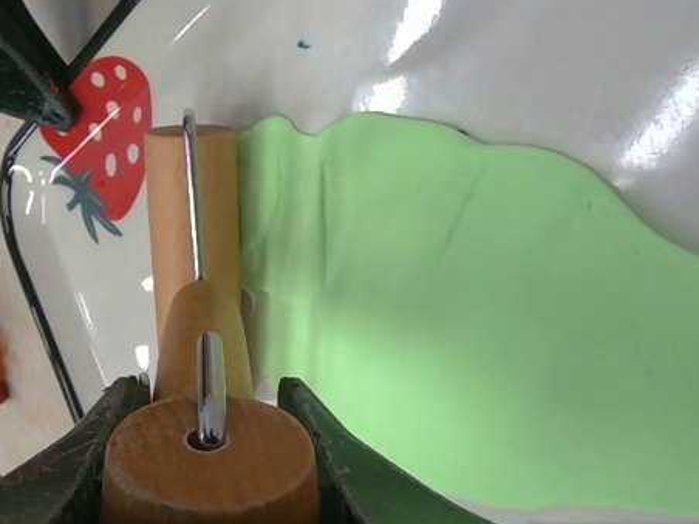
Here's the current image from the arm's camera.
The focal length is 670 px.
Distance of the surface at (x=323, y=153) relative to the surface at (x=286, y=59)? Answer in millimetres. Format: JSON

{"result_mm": 33}

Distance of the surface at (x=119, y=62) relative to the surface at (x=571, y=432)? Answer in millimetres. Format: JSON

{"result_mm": 208}

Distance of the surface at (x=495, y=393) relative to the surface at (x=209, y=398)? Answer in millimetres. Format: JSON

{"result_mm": 113}

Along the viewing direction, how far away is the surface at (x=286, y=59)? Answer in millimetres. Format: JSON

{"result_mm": 215}

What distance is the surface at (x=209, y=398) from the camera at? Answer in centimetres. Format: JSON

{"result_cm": 10.1}

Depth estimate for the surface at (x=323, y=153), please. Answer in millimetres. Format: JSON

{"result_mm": 213}

